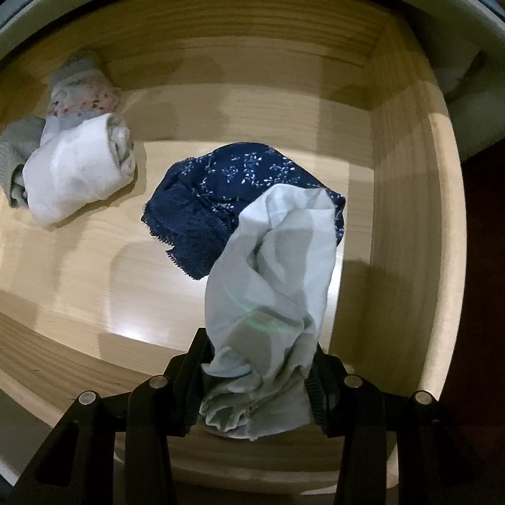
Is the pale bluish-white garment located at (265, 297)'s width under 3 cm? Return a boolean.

false

